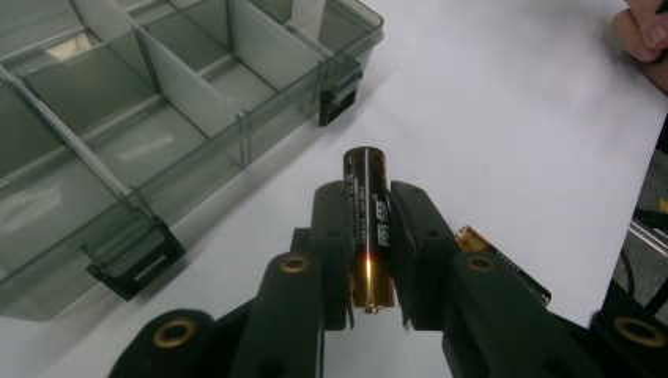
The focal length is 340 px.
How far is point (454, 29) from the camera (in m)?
0.26
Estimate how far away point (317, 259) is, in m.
0.07
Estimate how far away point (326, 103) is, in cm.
16.9
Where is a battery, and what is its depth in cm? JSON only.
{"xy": [367, 200], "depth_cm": 9.9}
